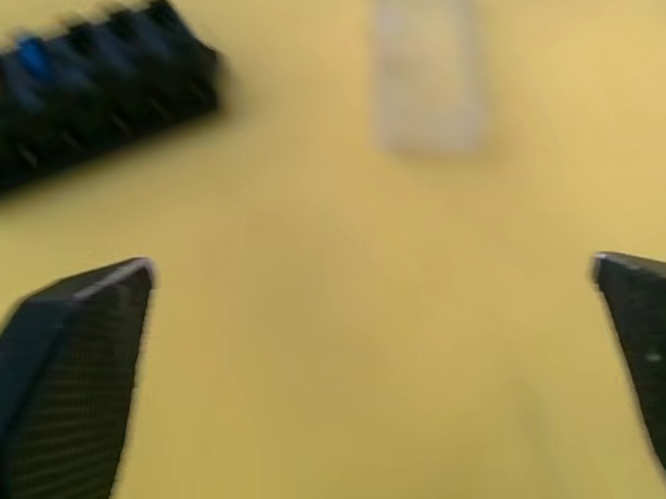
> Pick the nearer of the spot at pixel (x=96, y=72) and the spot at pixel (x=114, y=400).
The spot at pixel (x=114, y=400).
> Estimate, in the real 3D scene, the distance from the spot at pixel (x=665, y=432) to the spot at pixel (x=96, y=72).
18.9 centimetres.
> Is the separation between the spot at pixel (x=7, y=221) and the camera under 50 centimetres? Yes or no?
Yes.
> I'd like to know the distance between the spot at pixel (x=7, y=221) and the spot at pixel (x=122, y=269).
13.5 centimetres.
